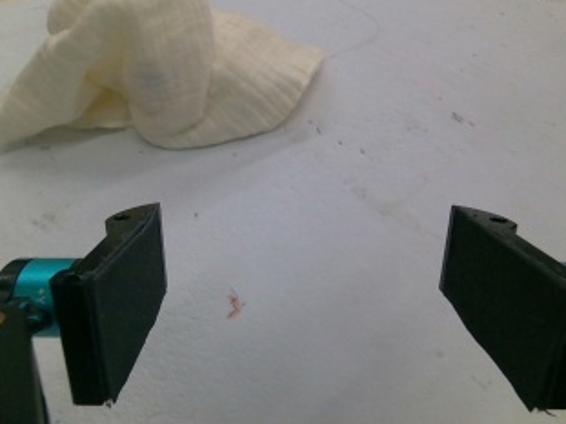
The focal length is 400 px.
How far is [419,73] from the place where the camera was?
291 millimetres

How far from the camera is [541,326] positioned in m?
0.07

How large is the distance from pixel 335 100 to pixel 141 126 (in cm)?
12.7

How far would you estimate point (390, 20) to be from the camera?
1.111 ft

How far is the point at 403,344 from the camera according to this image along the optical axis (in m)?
0.17

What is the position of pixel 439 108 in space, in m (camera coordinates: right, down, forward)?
(0.104, -0.069, 0.267)

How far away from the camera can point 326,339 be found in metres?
0.17

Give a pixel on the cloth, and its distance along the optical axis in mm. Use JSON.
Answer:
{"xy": [153, 68], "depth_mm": 194}

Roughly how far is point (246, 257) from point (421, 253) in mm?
85

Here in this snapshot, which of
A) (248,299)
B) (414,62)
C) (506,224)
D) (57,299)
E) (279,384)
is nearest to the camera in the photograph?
(57,299)

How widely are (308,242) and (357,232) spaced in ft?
0.09

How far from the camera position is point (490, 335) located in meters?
0.09

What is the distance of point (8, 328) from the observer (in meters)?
0.06

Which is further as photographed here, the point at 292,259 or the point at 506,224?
the point at 292,259

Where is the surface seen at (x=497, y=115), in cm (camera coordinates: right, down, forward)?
(14.1, -6.4, 26.5)

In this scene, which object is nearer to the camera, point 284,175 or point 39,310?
point 39,310

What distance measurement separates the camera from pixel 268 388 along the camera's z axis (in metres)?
0.15
